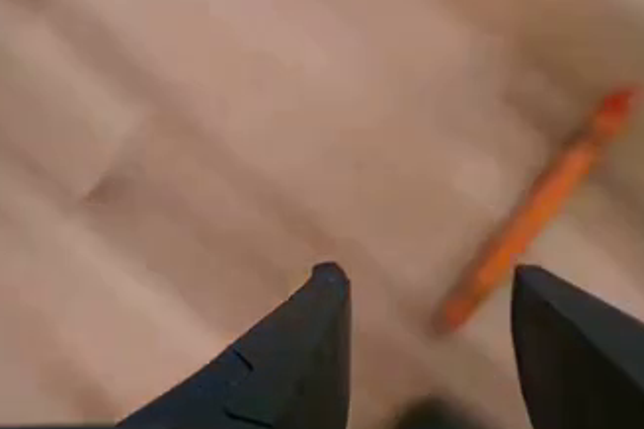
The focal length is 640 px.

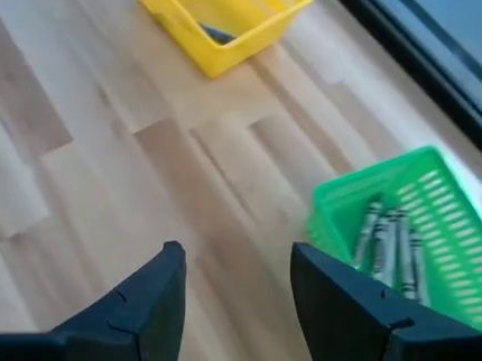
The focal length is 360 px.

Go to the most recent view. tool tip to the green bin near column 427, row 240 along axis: 0.17m
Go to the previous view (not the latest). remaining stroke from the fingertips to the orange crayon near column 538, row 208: 0.09m
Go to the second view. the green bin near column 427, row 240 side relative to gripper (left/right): right
